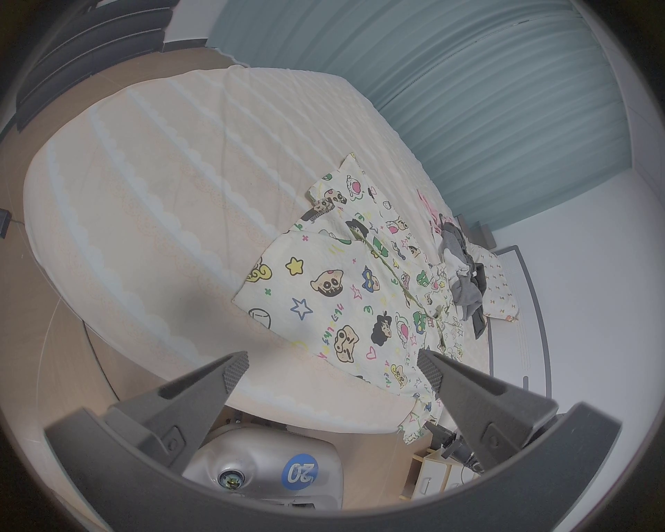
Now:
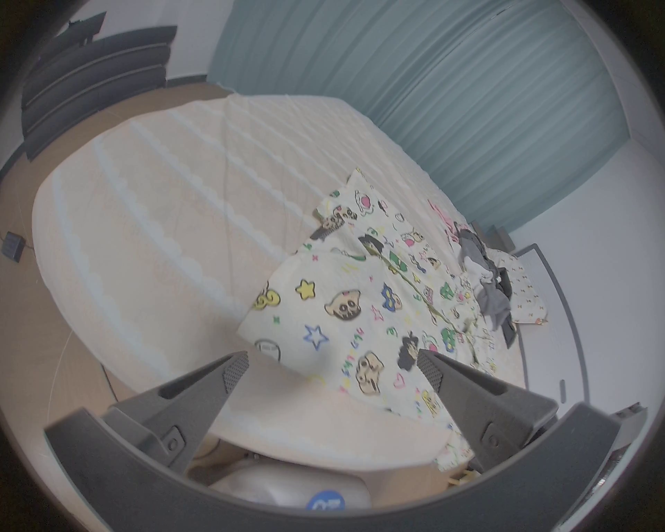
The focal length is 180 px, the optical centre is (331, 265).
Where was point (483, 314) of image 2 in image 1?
[455, 303]
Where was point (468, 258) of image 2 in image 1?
[447, 250]
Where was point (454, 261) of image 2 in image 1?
[434, 252]
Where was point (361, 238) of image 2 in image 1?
[348, 222]
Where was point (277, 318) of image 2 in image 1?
[268, 290]
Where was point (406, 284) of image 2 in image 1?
[385, 269]
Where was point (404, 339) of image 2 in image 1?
[379, 317]
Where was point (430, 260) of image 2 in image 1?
[411, 248]
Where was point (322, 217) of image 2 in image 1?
[314, 199]
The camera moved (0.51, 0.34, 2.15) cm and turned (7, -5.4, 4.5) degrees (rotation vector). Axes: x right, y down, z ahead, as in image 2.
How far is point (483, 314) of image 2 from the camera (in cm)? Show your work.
In image 1: (455, 303)
Lens distortion: too large to triangulate
Estimated depth ≈ 49.6 cm
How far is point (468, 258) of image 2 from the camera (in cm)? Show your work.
In image 1: (447, 250)
Lens distortion: too large to triangulate
Estimated depth ≈ 54.2 cm
